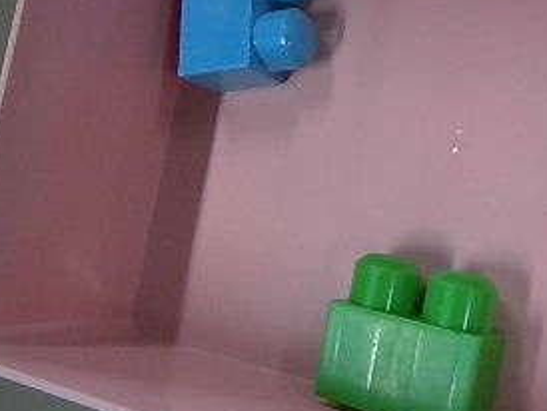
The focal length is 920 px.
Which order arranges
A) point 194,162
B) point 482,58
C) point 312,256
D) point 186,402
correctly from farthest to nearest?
point 194,162 → point 312,256 → point 482,58 → point 186,402

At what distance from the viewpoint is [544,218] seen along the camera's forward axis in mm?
356

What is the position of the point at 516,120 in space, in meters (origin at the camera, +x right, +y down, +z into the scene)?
(0.098, -0.034, 0.365)

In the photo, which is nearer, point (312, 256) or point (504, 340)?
point (504, 340)

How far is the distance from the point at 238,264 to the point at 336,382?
8.5cm

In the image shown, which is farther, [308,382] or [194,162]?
[194,162]

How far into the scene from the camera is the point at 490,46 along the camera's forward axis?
1.224 ft

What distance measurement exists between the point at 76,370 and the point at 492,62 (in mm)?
204

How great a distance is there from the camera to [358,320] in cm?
35.7

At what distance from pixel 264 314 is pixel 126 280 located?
0.247ft

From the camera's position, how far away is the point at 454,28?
1.251ft

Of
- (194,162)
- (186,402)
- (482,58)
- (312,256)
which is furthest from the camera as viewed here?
(194,162)

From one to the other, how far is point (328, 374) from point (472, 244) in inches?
3.03

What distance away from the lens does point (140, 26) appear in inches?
17.03

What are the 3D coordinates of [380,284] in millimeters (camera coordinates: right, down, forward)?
(41, 30, 359)

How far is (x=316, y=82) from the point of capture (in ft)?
1.35

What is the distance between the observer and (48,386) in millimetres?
336

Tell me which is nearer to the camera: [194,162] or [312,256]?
[312,256]

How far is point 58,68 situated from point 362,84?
13.2 cm

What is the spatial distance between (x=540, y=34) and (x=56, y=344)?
9.45 inches

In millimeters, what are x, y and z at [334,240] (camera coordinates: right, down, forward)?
(26, 15, 400)

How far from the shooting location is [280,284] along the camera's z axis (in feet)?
1.35

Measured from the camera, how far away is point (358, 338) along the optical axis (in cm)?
35.6
